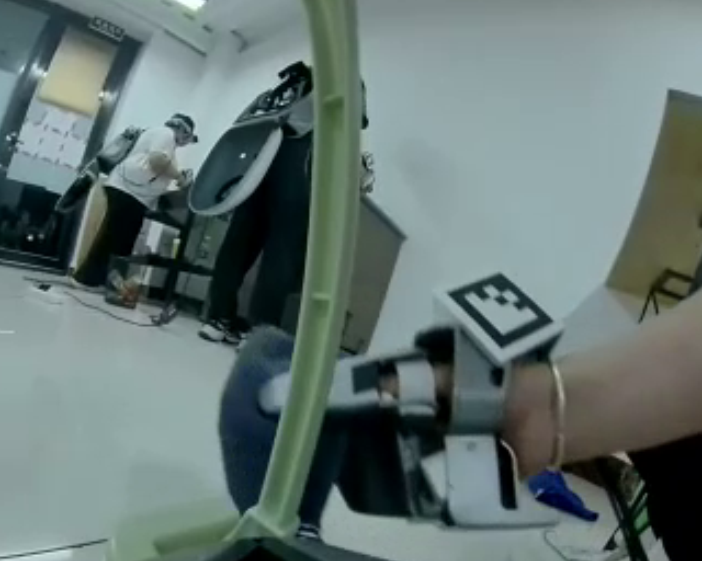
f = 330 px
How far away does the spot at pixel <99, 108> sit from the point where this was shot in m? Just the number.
2.61

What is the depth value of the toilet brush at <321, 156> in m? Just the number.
0.12

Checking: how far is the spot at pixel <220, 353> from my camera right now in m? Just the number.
1.05

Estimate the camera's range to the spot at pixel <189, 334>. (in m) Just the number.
1.29

